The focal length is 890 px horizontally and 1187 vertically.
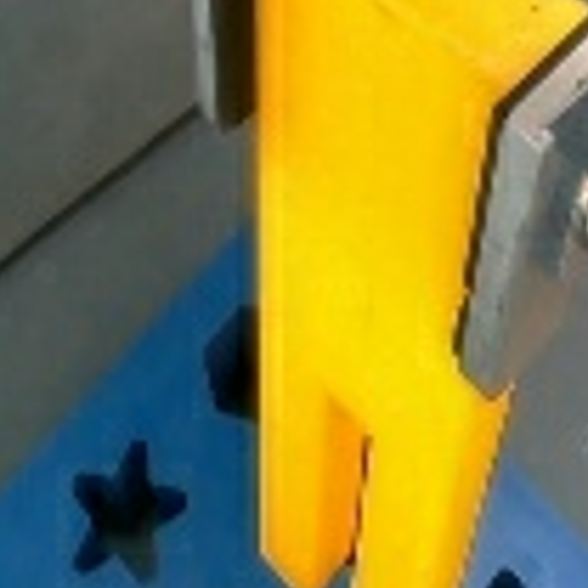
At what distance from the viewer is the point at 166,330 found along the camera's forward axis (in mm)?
373

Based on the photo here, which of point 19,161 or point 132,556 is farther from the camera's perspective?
point 19,161

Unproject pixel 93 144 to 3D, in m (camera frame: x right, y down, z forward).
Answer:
(-0.102, -0.057, 0.457)

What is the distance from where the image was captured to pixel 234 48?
0.492 feet

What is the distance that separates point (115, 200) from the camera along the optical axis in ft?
1.52

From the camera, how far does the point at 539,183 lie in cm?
10.5

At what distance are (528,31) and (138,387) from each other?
0.867ft

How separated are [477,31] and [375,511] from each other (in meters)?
0.09

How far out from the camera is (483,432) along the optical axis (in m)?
0.16

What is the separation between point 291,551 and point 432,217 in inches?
4.48

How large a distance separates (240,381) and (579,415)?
0.16 metres

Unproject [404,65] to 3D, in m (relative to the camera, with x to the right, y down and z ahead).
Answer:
(0.016, -0.024, 0.128)

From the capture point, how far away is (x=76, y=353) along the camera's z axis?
0.43 m

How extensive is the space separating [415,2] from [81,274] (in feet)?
1.13

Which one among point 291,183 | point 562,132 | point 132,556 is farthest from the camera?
point 132,556

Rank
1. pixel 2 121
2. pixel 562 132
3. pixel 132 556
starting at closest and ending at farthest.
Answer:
1. pixel 562 132
2. pixel 132 556
3. pixel 2 121

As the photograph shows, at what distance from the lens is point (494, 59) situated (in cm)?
11.9

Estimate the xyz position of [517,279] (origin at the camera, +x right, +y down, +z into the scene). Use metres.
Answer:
(0.029, -0.001, 0.116)

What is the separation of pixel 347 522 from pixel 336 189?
3.73 inches

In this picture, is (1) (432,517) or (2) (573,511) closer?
(1) (432,517)

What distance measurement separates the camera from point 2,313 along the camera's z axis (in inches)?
17.21

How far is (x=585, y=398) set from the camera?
41.1cm

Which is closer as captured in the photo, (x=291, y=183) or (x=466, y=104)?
(x=466, y=104)
